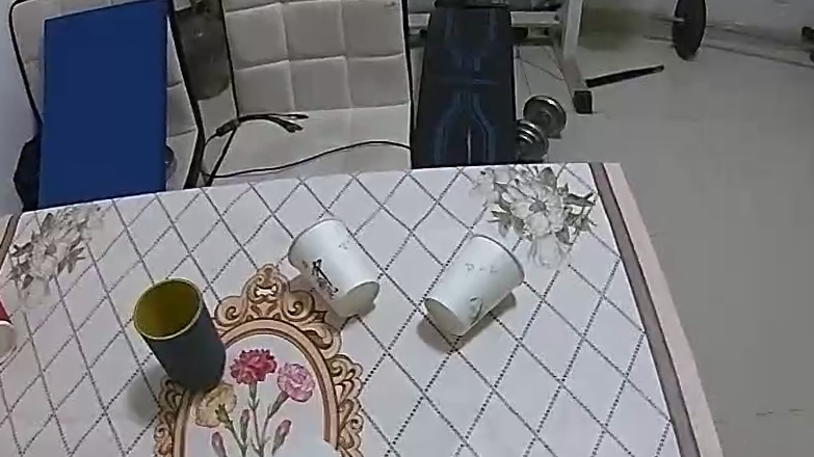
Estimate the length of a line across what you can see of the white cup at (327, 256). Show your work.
Real size ≈ 10.7 cm
Opposite edges: (306, 229), (368, 306)
Size in pixels = √((368 − 306)² + (306 − 229)²) = 99 px
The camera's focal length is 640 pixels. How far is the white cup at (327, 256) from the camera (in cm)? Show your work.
Distance = focal length × real size ÷ size in pixels = 640 × 10.7 ÷ 99 = 69.2 cm
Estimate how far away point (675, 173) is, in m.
1.97
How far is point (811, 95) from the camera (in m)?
2.34
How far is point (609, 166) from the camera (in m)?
0.85
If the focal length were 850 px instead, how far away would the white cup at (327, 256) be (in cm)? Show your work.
Distance = focal length × real size ÷ size in pixels = 850 × 10.7 ÷ 99 = 91.9 cm
